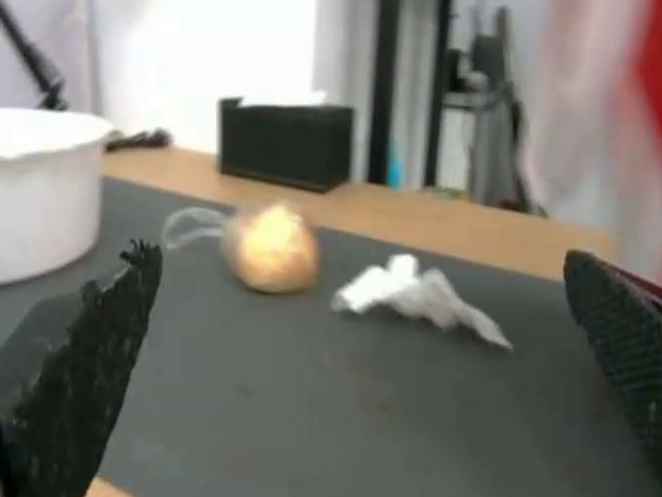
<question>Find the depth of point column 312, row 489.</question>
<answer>roughly 0.253 meters</answer>
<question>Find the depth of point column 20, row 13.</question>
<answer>roughly 1.086 meters</answer>
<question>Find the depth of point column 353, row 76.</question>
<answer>roughly 1.065 meters</answer>
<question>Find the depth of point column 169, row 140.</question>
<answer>roughly 1.063 meters</answer>
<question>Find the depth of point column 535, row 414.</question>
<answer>roughly 0.320 meters</answer>
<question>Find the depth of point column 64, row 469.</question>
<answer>roughly 0.080 meters</answer>
